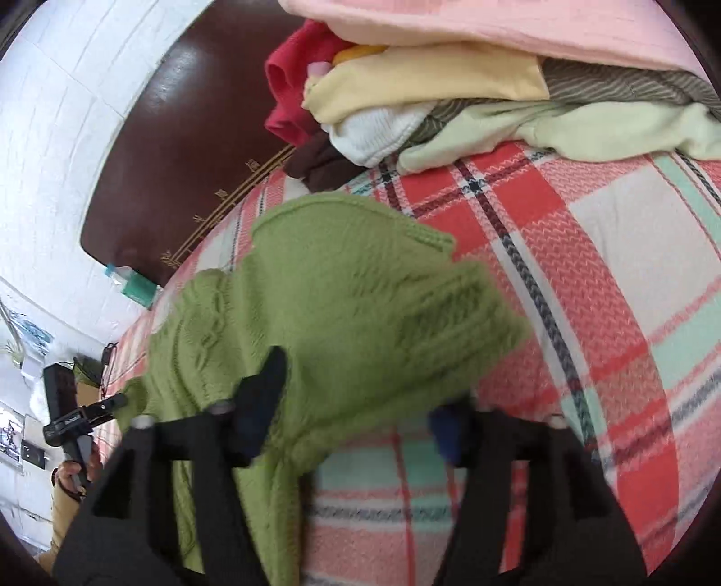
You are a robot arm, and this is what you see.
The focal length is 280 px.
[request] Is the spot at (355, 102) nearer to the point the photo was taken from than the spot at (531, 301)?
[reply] no
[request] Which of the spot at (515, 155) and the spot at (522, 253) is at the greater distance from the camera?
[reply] The spot at (515, 155), I'd say.
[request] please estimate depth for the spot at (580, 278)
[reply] Depth: 87 mm.
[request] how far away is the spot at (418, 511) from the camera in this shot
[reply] I'd estimate 82 mm.
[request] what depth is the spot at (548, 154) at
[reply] 115 mm from the camera.
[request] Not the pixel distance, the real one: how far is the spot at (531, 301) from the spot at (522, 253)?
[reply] Estimated: 24 mm.
